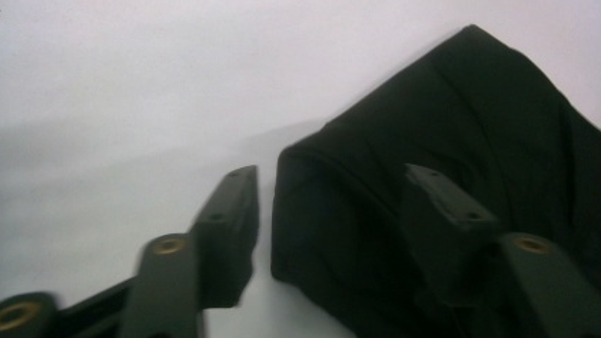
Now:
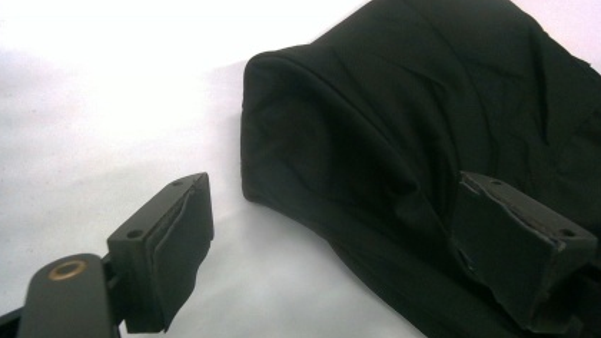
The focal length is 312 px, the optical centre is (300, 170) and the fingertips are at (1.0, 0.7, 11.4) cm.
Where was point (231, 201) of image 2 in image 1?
[259, 276]
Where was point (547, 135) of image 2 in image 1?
[573, 217]
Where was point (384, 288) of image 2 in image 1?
out of view
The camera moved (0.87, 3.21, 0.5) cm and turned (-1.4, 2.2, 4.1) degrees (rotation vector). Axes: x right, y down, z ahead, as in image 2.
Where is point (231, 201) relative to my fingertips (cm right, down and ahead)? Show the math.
Match in image 1: (259, 276)
Lens distortion: small
With the camera's turn undone = (259, 276) rotated by (1.4, -2.2, -4.1) degrees = (255, 271)
Parallax in y = 271 - 201 = 70 px
Pixels from centre = 271 - 170 = 101 px
Depth = (focal length × move down - pixels from centre × move ahead) / parallax = (312 × 3.21 - 101 × 0.5) / 70 = (1001.52 - 50.5) / 70 = 951.02 / 70 = 13.6 cm
Right of the camera = (x - centre x) × depth / focal length = (231 - 300) × 13.6 / 312 = -3.0 cm
Down from the camera = (y - centre y) × depth / focal length = (201 - 170) × 13.6 / 312 = 1.4 cm
From the fingertips = (right, down, depth) - fingertips = (-3.0, 1.4, 13.6) - (1.0, 0.7, 11.4) = (-4.0, 0.7, 2.2) cm
Is that point where the fingertips would close? no
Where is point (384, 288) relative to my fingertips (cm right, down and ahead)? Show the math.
Match in image 1: out of view, so can't triangulate
Estimated depth ≈ 12.5 cm
Right of the camera = (x - centre x) × depth / focal length = (384 - 300) × 12.5 / 312 = 3.4 cm
Down from the camera = (y - centre y) × depth / focal length = (288 - 170) × 12.5 / 312 = 4.7 cm
From the fingertips = (right, down, depth) - fingertips = (3.4, 4.7, 12.5) - (1.0, 0.7, 11.4) = (2.4, 4.0, 1.1) cm
Is that point where the fingertips would close? no
